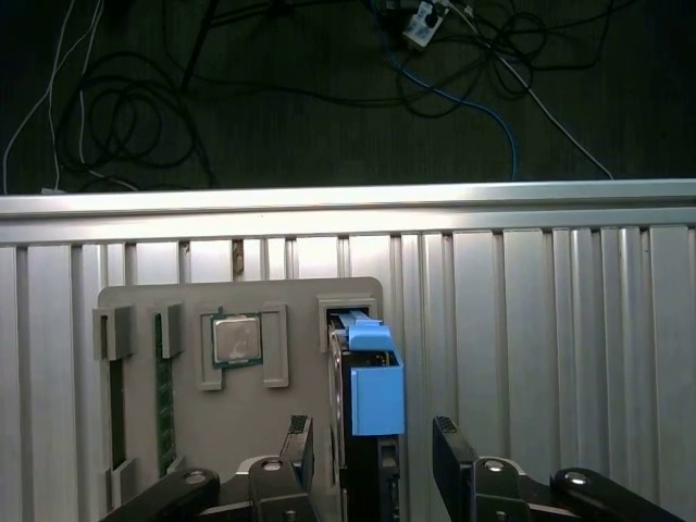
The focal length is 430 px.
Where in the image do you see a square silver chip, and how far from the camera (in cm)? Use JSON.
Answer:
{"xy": [236, 340], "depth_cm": 30.3}

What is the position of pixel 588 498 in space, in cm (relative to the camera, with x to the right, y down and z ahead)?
(5.5, 5.3, 9.8)

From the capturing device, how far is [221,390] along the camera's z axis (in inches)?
12.22

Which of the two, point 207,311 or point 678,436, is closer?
point 207,311

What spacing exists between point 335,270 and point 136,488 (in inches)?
8.33

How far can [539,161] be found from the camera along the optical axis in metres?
1.185

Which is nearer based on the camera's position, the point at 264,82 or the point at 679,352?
the point at 679,352

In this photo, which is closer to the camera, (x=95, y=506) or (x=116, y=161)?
(x=95, y=506)

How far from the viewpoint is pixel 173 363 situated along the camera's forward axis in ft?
1.014

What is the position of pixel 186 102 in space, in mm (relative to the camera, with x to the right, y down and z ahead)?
(-433, -440, 1146)

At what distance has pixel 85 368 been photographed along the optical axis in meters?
0.315

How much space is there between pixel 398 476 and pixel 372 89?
45.14 inches

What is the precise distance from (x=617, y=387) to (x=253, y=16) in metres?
1.216

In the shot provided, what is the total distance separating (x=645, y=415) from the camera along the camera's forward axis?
1.094ft

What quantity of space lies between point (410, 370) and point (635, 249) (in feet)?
0.661

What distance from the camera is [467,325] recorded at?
329 millimetres

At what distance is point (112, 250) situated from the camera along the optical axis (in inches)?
12.48

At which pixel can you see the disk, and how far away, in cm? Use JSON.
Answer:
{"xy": [370, 375], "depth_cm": 16.5}

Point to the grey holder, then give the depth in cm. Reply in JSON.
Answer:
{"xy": [143, 299], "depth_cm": 30.9}

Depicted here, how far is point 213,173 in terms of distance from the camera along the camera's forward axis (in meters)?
1.148
